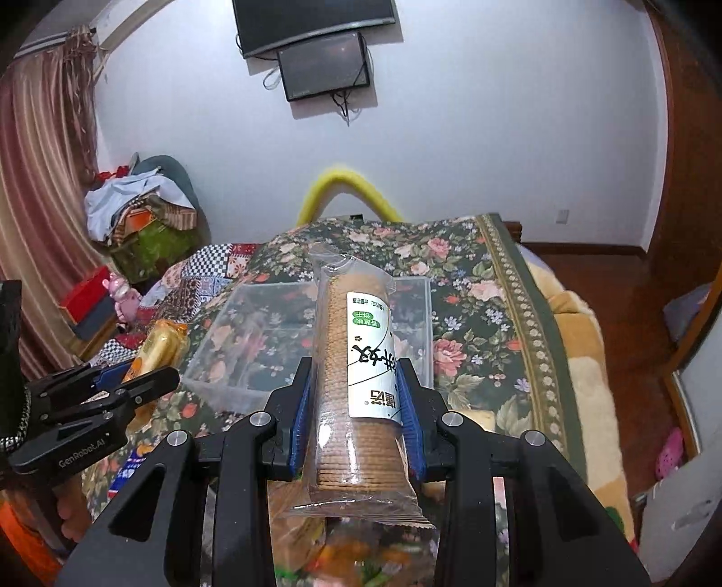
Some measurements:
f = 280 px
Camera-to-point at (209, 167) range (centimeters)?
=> approximately 132.6 cm
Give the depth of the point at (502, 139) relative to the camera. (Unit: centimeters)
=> approximately 104.6 cm
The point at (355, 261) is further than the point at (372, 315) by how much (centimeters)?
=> approximately 2.6 cm
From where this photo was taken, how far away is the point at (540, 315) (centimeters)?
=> approximately 30.5 cm
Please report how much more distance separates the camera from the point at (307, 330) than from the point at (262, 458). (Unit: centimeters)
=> approximately 31.3 cm
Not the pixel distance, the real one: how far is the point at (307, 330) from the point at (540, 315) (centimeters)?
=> approximately 31.5 cm
